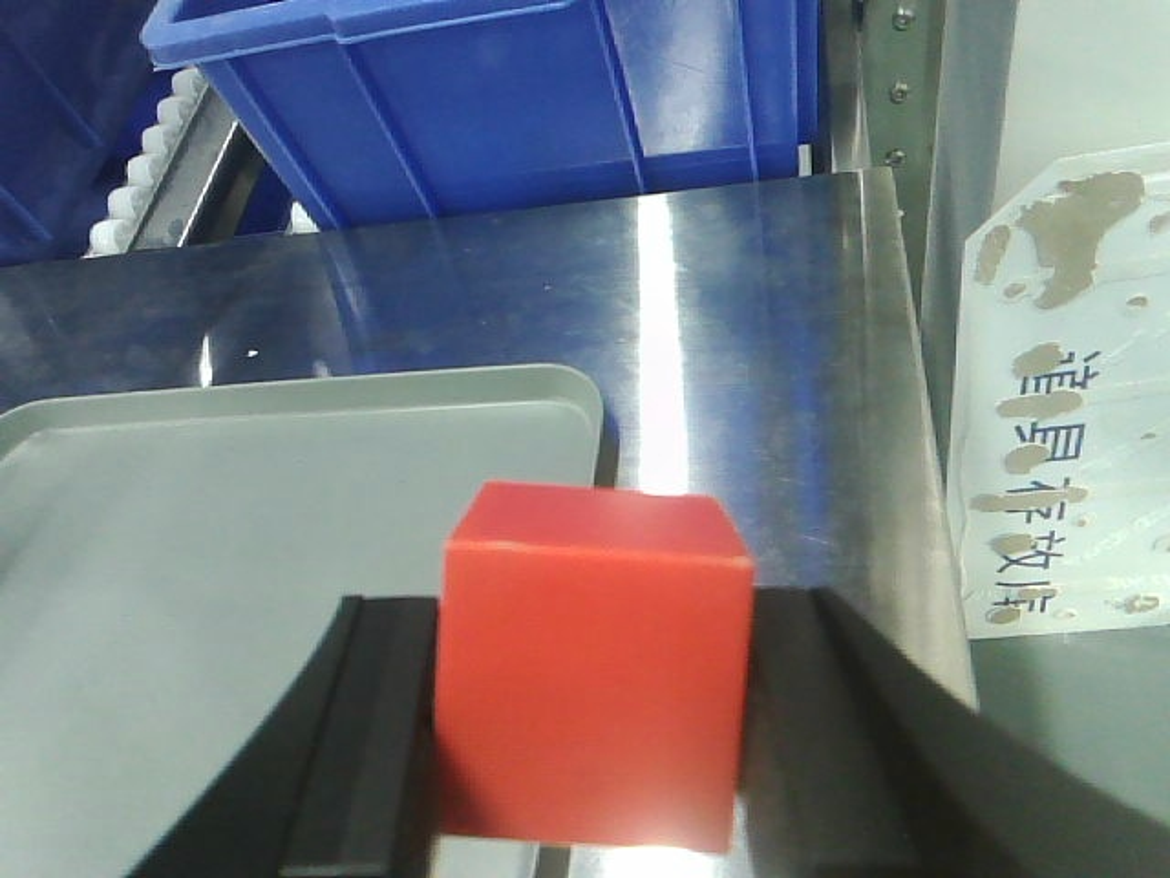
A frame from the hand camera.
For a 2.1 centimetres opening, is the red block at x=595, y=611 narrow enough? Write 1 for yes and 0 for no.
0
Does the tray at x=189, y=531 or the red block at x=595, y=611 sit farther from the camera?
the tray
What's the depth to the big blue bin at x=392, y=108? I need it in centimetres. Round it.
approximately 51 centimetres
